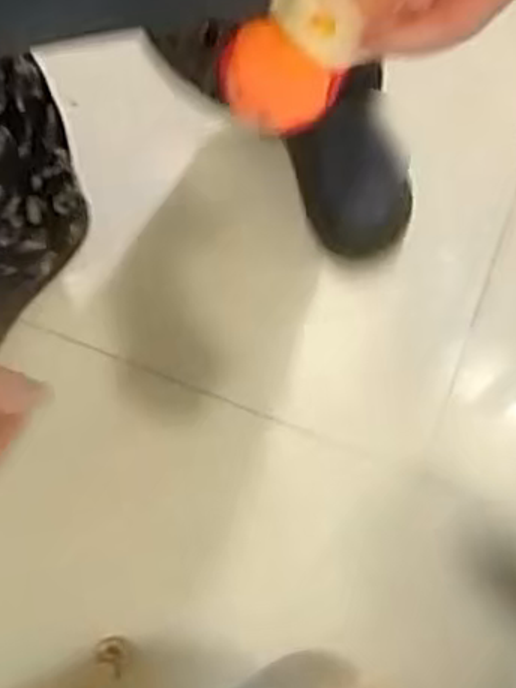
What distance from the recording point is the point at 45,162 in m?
0.822

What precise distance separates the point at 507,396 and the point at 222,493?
1.304 ft

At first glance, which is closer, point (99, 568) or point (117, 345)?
point (117, 345)

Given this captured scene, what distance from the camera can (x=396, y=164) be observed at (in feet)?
3.491

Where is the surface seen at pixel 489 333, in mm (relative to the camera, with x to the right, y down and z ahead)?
(279, -12, 1236)

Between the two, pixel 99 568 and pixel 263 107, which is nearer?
pixel 263 107

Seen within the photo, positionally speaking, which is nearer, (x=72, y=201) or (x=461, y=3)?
(x=461, y=3)

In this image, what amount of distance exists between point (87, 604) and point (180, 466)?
28.7 cm

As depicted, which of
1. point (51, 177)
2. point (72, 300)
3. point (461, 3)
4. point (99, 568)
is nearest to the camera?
point (461, 3)

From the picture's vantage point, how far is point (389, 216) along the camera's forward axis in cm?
106.3

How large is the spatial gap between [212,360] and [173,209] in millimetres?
166

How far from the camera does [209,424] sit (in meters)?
1.010

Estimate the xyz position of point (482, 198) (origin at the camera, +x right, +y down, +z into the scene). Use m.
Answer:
(0.232, -0.150, 1.073)

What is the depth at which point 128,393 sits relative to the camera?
1009mm

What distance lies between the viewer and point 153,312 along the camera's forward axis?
102.1 cm

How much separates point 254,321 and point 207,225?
113 millimetres

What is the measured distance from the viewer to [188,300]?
1034 millimetres

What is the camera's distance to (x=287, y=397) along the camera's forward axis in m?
1.021

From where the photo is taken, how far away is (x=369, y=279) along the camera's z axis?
3.459 ft

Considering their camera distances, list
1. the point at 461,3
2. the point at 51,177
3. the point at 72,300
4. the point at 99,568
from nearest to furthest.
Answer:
the point at 461,3 < the point at 51,177 < the point at 72,300 < the point at 99,568

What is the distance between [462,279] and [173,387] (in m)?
0.321

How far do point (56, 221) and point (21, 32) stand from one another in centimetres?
37.2

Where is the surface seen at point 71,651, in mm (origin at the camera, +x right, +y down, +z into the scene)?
(-227, 375, 1180)
